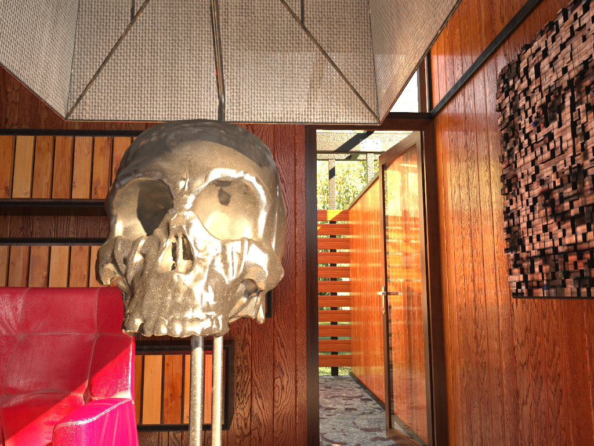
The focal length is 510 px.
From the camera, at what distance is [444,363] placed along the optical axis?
2.78 meters

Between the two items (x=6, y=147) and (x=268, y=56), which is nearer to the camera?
(x=268, y=56)

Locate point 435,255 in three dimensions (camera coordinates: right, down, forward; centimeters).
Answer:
(77, 18, 286)

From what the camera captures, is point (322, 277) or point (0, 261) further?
point (322, 277)

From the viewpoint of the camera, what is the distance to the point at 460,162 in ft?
8.40

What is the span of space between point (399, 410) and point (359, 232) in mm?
2477

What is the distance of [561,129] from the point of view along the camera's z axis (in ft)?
5.06

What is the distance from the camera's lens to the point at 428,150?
295 cm

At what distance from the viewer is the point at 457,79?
2.60 meters

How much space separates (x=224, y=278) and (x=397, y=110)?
2.87 m

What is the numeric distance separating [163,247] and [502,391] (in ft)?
7.00

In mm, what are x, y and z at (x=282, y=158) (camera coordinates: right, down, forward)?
(-80, -362, 2904)

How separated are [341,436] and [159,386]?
151cm

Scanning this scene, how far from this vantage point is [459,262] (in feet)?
8.41

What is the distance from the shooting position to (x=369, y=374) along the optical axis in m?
4.89

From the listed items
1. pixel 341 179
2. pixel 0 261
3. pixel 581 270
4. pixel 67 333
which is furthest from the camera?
pixel 341 179

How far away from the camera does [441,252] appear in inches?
112

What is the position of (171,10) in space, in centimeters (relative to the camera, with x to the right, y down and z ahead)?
(-13, -21, 52)

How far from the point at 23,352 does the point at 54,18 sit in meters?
1.48

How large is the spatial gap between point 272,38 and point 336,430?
11.3ft

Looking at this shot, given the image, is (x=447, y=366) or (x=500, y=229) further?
(x=447, y=366)

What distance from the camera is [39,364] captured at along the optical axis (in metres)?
1.66

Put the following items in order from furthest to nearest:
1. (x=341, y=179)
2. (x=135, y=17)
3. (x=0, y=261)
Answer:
(x=341, y=179) → (x=0, y=261) → (x=135, y=17)
